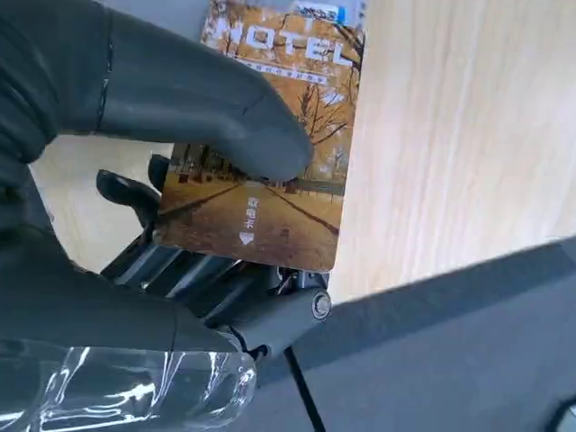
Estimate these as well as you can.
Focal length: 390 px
[INFO] camera-nearest of the spot at [560, 76] and the spot at [546, 255]: The spot at [560, 76]
[INFO] camera-nearest of the spot at [542, 85] and the spot at [476, 255]: The spot at [542, 85]
[INFO] the spot at [561, 292] camera range: 1.92m
[INFO] Distance (the spot at [546, 255], the spot at [560, 76]): 1.83m
[INFO] the spot at [474, 384] depth: 2.09m
